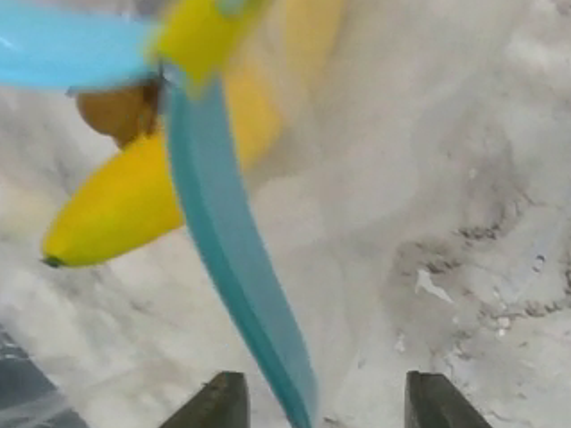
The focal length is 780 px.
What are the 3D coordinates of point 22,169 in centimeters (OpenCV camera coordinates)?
(-14.0, -2.3, 43.8)

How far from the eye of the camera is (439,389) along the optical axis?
0.409ft

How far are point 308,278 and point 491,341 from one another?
0.262 ft

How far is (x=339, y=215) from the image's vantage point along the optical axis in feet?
1.005

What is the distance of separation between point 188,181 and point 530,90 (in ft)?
0.619

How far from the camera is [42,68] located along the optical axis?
10.3cm

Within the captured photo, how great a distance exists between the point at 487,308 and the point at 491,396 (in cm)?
3.2

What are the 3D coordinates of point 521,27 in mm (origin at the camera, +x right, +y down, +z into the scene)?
(82, -64, 269)

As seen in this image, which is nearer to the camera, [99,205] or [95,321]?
[99,205]

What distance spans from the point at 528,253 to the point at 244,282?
170 millimetres

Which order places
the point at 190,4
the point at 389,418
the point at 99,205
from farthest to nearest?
1. the point at 389,418
2. the point at 99,205
3. the point at 190,4

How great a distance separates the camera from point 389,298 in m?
0.298

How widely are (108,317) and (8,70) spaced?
0.992 ft

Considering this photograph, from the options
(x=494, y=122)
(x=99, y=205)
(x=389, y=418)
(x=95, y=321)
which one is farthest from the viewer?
(x=95, y=321)

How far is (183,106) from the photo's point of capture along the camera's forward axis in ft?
0.324

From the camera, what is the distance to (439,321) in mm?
284

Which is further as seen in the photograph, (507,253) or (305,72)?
(305,72)

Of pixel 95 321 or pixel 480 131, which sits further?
pixel 95 321

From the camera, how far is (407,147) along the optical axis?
0.293 metres

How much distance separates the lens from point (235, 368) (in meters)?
0.344

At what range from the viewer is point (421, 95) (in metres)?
0.290

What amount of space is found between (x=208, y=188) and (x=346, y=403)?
0.215 meters

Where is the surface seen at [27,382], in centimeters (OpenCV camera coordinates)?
(-14.0, 9.2, 43.1)
